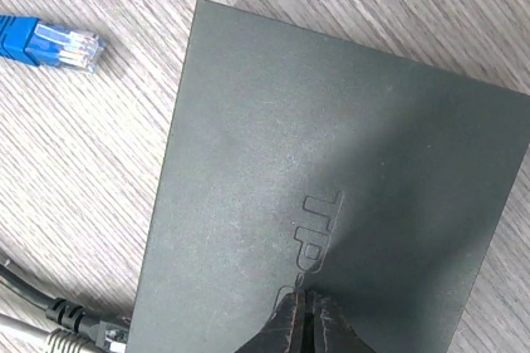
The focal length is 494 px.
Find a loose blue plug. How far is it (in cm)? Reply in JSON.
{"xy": [42, 42], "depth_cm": 15.8}
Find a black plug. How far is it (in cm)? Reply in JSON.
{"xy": [91, 320], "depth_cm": 17.6}
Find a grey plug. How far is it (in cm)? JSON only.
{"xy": [72, 352], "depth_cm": 17.9}
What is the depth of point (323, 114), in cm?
13.4
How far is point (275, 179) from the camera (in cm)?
14.0
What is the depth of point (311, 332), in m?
0.129
